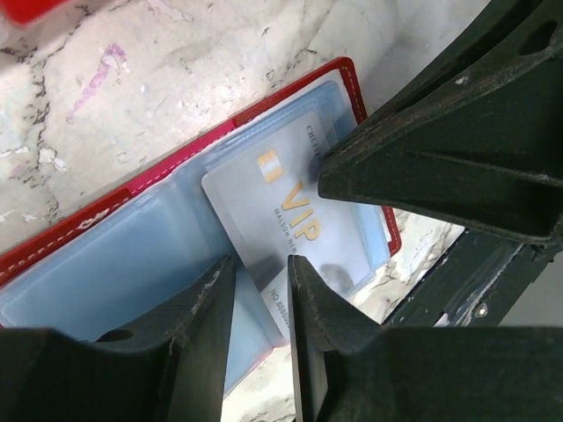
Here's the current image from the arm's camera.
Prompt: Is the spot at (342,280) more in the foreground than the spot at (40,252)? True or false?
Response: false

Prompt: From where the camera is, is the spot at (357,133) the more distant one compared to the spot at (23,295)? True or false?
Response: true

Prompt: depth of the spot at (29,111)
(in centimeters)
Response: about 10.4 centimetres

